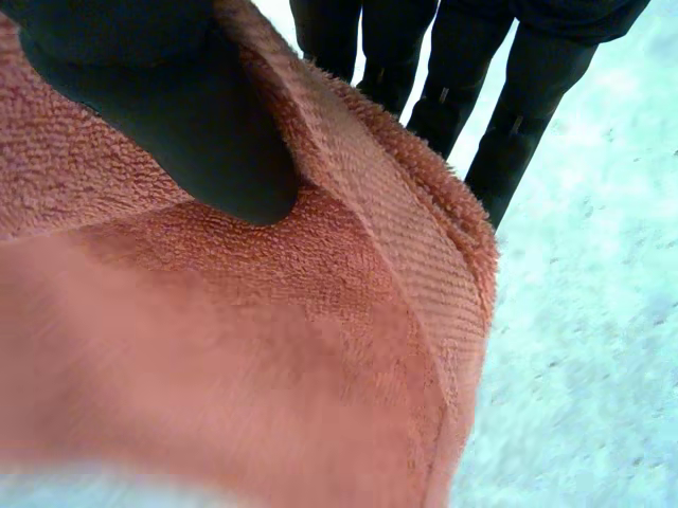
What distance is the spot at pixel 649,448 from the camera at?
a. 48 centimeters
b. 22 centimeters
a. 48 centimeters
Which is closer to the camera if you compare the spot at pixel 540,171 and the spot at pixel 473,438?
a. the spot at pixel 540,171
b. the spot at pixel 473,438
b. the spot at pixel 473,438
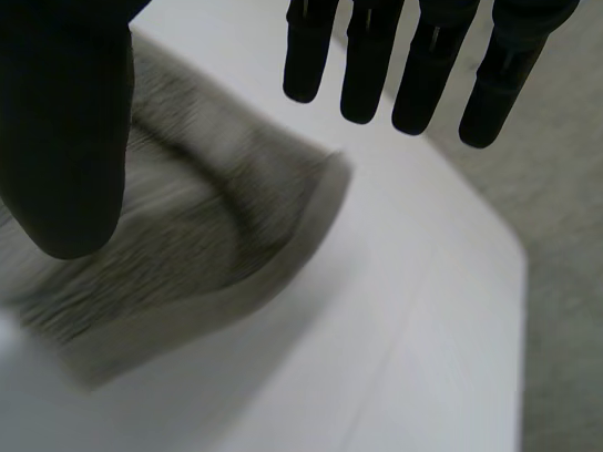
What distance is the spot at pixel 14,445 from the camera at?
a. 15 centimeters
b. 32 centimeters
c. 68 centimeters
a. 15 centimeters
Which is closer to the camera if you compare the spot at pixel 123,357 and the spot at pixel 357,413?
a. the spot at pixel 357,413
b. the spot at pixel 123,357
b. the spot at pixel 123,357
